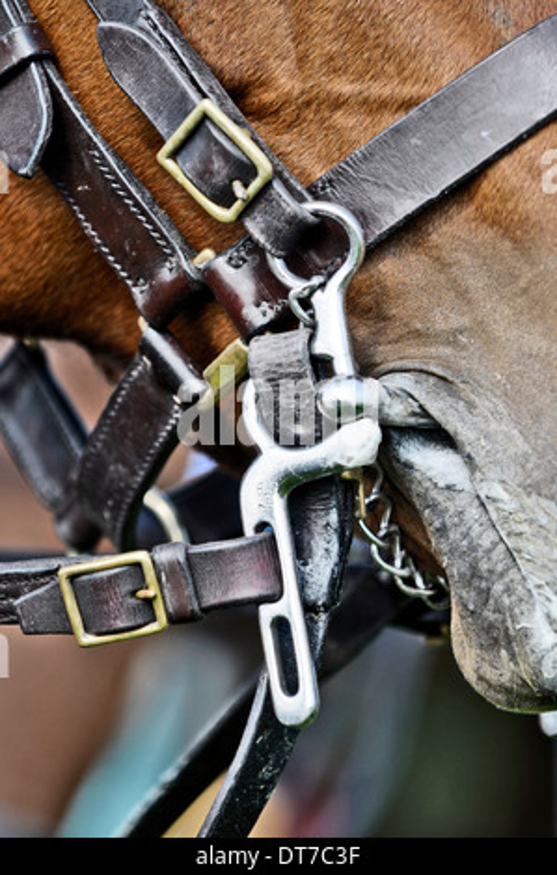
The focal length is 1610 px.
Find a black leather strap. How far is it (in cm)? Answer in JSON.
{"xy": [136, 434], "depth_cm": 60.0}
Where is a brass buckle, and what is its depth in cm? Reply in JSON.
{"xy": [237, 140], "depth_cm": 51.5}
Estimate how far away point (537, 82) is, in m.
0.509
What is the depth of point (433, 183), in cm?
51.7
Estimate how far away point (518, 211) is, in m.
0.513
